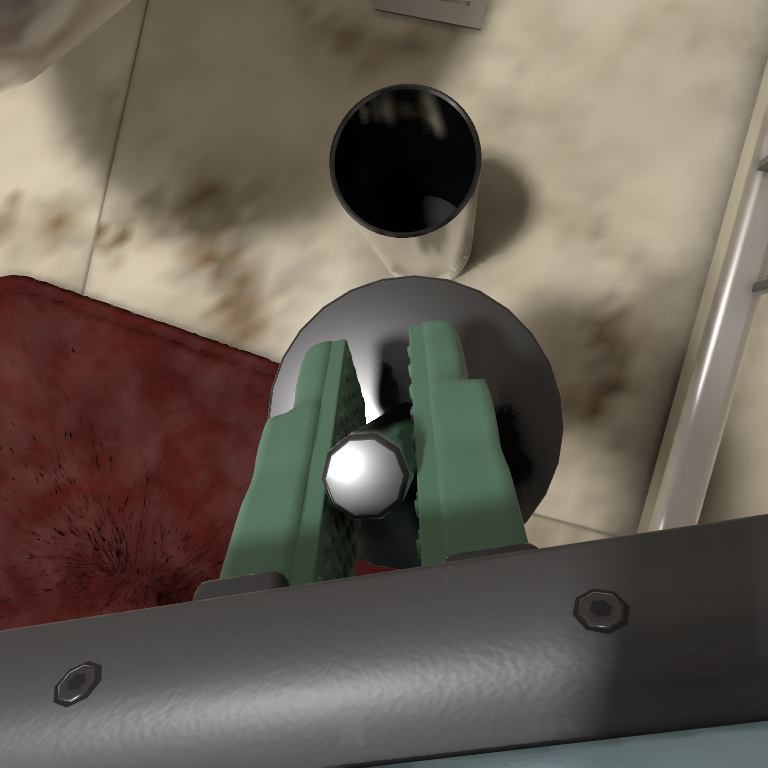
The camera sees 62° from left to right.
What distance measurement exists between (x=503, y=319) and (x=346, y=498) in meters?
0.104

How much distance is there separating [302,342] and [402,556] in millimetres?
70

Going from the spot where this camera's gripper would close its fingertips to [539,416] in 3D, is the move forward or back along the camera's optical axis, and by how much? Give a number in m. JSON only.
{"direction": "forward", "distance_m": 0.032}

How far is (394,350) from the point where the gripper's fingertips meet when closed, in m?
0.037

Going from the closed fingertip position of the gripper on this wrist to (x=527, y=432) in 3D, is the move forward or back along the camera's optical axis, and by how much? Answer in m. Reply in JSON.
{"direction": "forward", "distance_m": 0.033}

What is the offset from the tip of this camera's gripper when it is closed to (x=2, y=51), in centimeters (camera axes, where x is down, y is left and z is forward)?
(-11.8, 14.1, 8.3)

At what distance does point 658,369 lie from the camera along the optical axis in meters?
0.573

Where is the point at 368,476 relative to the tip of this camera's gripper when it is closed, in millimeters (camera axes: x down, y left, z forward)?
(18, 3, -57)

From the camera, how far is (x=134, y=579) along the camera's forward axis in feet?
2.046

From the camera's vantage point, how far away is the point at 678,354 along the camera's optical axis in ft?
1.874

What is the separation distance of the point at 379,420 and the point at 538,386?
0.077 m

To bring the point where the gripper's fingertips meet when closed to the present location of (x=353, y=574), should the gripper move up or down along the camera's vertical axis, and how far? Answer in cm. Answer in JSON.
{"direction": "down", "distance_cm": 3.7}

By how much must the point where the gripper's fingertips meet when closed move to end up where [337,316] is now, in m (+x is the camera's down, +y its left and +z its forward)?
(-0.016, 0.014, 0.039)

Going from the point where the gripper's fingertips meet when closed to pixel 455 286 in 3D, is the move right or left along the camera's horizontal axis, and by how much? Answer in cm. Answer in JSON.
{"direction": "right", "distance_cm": 2.0}

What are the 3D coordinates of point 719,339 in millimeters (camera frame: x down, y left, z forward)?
(-37, -276, 527)

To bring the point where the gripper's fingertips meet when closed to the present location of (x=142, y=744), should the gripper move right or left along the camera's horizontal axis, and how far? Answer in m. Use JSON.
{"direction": "left", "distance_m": 0.022}

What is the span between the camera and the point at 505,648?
56 mm

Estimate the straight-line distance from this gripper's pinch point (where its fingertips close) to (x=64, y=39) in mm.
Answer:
227

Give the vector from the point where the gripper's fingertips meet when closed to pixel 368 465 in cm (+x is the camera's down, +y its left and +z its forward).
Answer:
(1.6, 0.3, -5.7)

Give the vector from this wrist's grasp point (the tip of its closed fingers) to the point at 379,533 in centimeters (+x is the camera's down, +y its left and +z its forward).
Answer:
(4.8, 0.2, 3.9)
